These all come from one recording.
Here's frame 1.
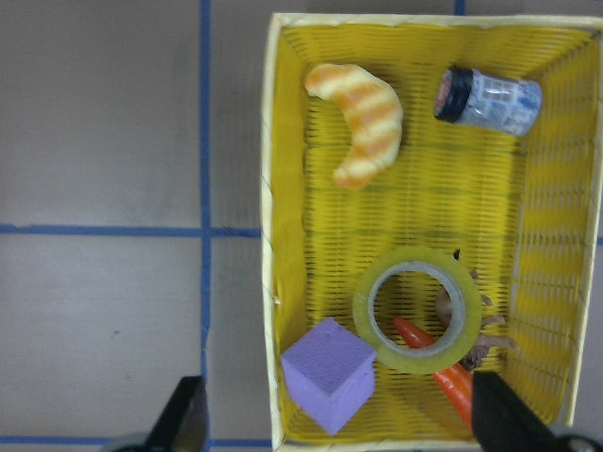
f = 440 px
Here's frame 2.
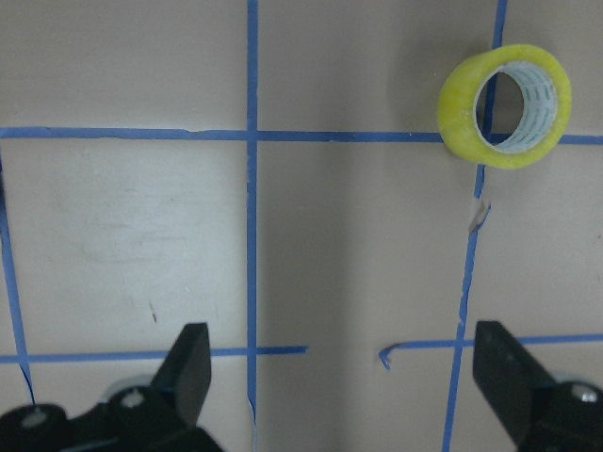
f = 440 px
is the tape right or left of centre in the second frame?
right

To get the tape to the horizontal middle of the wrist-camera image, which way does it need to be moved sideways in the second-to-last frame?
left

